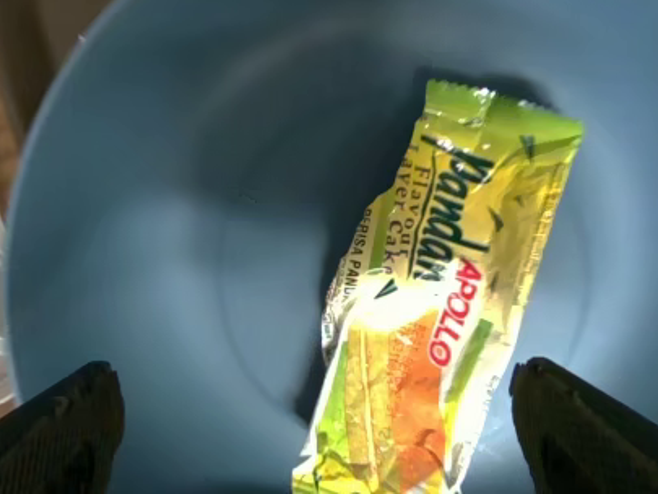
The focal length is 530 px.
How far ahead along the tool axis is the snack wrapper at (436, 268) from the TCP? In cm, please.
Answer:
5.3 cm.
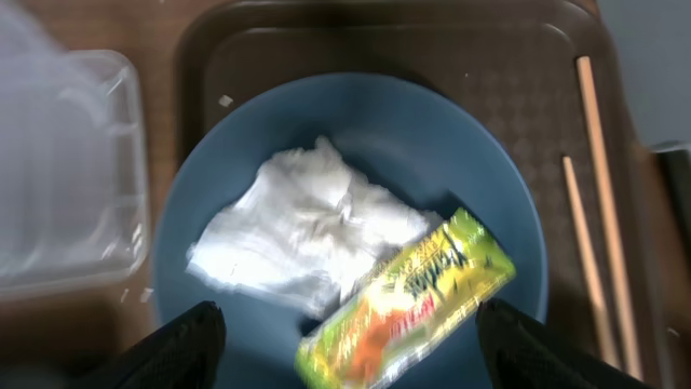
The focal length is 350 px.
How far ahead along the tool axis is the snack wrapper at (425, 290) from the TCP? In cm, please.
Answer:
8.8 cm.
